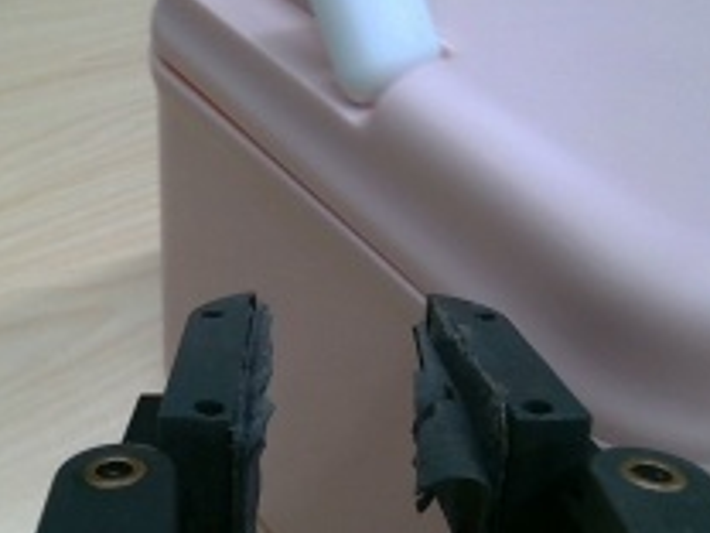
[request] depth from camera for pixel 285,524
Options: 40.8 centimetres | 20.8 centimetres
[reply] 20.8 centimetres
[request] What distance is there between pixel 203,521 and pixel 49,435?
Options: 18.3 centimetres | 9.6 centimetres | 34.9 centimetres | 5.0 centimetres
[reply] 18.3 centimetres
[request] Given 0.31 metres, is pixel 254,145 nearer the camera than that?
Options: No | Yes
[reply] Yes
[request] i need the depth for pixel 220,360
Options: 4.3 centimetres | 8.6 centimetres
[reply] 8.6 centimetres
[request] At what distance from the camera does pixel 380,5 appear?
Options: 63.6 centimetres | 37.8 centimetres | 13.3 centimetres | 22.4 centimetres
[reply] 13.3 centimetres
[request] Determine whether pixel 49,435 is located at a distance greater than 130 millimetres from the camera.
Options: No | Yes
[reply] Yes
